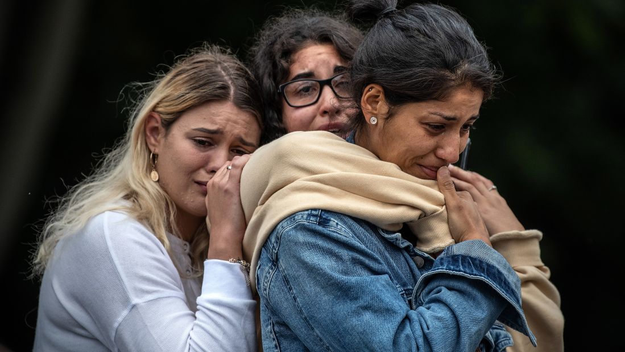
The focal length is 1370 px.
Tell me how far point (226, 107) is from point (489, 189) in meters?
0.98

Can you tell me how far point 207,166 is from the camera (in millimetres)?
4758

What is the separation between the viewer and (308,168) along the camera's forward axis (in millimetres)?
3607

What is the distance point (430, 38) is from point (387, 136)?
30 cm

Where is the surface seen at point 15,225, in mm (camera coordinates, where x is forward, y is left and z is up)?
(6875, 1492, -250)

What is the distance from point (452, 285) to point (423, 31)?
71cm

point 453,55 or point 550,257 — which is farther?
point 550,257

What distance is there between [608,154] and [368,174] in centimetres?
519

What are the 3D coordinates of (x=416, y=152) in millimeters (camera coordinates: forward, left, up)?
(3738, -282, 64)

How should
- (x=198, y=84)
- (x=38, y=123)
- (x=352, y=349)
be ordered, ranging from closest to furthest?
(x=352, y=349), (x=198, y=84), (x=38, y=123)

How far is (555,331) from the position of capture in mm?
4320

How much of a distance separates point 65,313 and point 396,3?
150 cm

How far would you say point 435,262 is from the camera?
138 inches

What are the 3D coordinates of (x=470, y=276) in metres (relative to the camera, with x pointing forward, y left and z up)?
(3.37, -0.39, -0.25)

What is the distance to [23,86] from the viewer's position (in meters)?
6.09

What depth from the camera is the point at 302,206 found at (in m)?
3.45

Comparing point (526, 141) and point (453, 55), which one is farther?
point (526, 141)

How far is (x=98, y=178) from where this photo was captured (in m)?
5.45

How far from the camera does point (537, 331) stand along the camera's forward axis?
433cm

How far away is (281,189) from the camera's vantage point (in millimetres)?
3627

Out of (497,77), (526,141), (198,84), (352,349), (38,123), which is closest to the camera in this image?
(352,349)

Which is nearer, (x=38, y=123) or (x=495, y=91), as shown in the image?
(x=495, y=91)

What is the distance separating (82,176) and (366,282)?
576 centimetres
